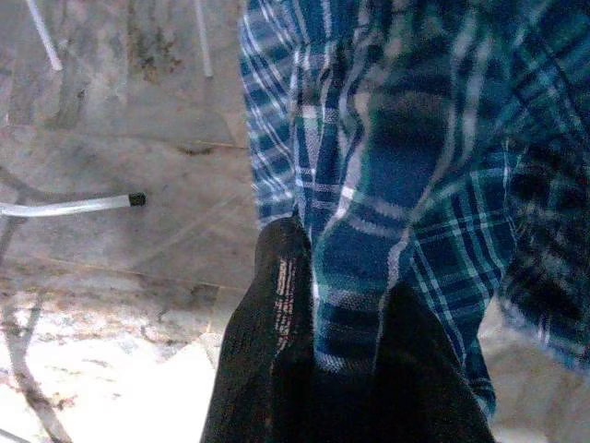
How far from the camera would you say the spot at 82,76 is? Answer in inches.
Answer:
Roughly 37.2 inches from the viewpoint.
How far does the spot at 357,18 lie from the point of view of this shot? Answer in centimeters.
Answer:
Roughly 6.7 centimeters from the viewpoint.
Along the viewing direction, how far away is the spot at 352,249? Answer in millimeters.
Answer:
Roughly 57 millimeters.
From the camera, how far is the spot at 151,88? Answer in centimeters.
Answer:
Close to 91.3 centimeters.
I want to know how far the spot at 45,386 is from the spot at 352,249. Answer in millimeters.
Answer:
The distance is about 869 millimeters.
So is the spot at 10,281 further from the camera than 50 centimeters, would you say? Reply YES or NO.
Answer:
YES
